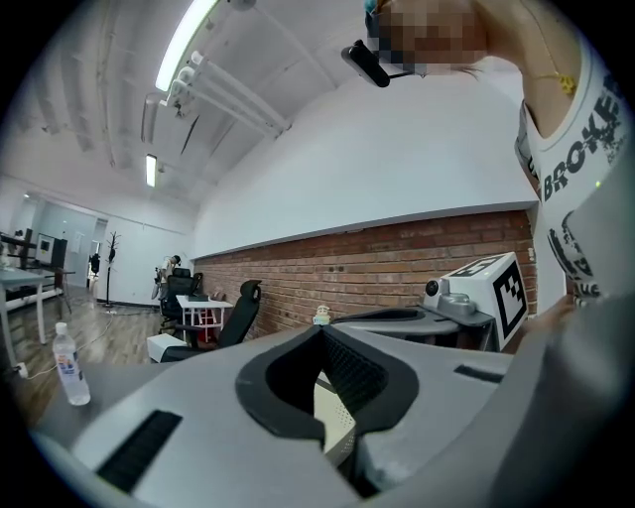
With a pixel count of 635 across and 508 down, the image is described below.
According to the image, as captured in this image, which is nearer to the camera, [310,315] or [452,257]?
[452,257]

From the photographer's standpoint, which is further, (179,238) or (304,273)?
(179,238)

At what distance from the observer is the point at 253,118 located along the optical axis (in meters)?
1.281

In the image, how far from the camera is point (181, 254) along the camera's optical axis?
3.447 metres

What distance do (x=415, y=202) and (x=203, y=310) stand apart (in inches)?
112.17

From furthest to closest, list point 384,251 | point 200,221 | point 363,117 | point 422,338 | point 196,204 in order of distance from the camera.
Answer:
point 196,204 > point 200,221 > point 363,117 > point 384,251 > point 422,338

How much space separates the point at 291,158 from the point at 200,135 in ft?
6.761

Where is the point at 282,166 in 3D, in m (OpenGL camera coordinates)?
(-0.349, 0.836, -1.333)

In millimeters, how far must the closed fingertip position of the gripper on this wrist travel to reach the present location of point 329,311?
875

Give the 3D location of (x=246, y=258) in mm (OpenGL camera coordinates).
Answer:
(-834, -81, -1656)

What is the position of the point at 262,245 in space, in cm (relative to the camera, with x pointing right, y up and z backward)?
(-52.3, 5.7, -136.4)

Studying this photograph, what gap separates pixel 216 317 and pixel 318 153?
93.16 inches

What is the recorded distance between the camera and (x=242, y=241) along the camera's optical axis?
1497 mm

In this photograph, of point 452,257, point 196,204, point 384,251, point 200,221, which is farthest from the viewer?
point 196,204

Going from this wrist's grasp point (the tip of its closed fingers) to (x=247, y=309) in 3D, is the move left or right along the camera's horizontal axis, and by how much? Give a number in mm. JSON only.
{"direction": "left", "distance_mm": 540}

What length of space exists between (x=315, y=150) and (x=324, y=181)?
384 millimetres

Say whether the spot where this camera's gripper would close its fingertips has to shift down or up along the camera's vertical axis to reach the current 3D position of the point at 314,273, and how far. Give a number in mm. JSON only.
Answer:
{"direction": "down", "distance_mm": 100}

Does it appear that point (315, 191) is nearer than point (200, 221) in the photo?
Yes

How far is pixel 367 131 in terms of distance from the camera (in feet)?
2.712

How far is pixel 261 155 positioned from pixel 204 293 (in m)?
2.735

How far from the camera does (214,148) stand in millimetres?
2015

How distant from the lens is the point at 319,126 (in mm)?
1133

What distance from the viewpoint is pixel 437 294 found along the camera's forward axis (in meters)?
0.146

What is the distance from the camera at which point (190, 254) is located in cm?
363.8

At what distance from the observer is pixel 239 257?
5.821 ft

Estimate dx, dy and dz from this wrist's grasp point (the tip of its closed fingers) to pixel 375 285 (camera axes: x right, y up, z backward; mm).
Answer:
(309, -133, -677)

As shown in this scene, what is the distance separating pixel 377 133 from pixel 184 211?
5.190m
